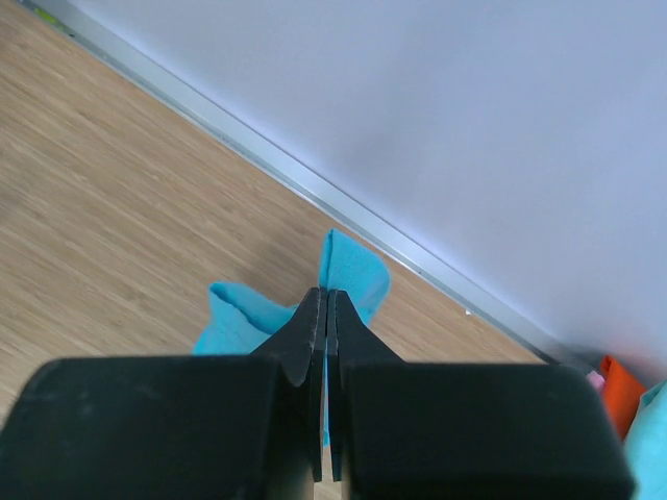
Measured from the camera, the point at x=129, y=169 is 36.5 cm away.
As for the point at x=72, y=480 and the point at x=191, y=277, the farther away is the point at x=191, y=277.
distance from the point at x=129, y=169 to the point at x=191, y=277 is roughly 11.3 cm
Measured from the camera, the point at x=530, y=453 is 3.0 cm away.
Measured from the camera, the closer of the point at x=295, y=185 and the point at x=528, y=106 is the point at x=528, y=106.
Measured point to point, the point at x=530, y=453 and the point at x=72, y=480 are 3.4 cm apart.
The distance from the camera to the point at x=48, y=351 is 31.5 cm.
